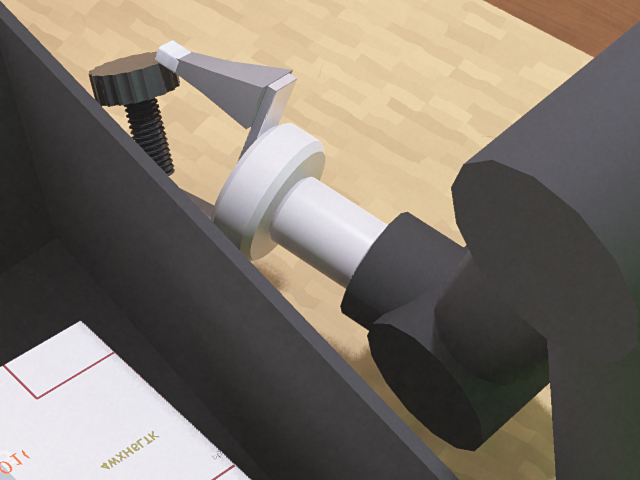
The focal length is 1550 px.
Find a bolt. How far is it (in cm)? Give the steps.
Pixel: (138, 97)
Edge pixels: (129, 123), (178, 77)
Apparent size = sqrt((178 - 129)^2 + (123 - 77)^2) = 67 px
Physical size ≈ 3.9 cm
Depth = focal length * physical size / apparent size = 1550 * 3.9 / 67 = 90.2 cm
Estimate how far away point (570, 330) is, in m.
0.528
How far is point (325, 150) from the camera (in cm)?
99.3
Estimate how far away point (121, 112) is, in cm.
101.2
